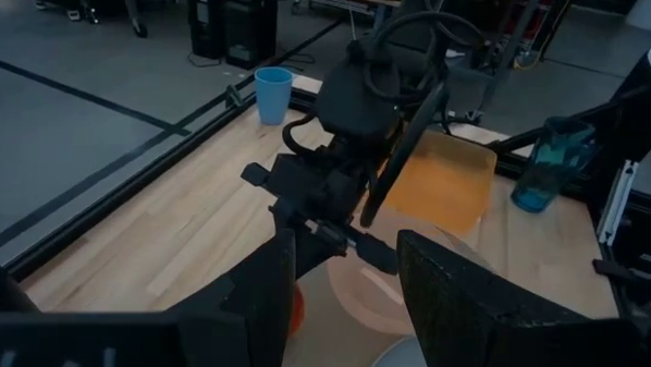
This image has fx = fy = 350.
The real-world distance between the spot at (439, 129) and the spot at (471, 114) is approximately 7.7 feet.
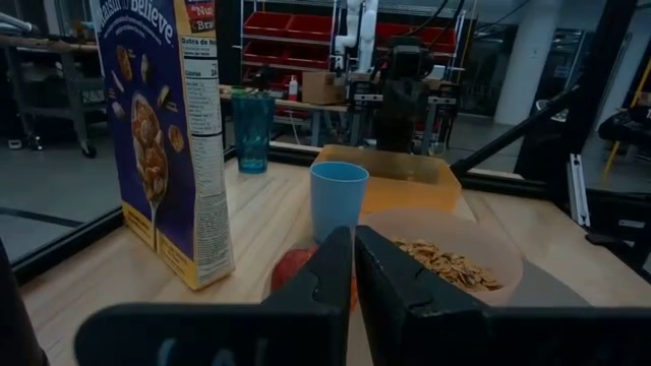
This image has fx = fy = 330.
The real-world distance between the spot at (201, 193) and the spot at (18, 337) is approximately 0.5 feet.
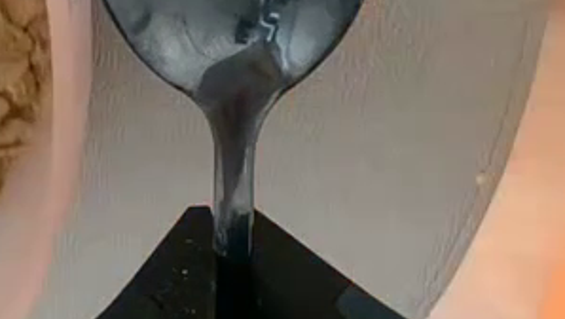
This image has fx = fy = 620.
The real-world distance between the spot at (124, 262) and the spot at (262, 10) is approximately 0.3 feet.
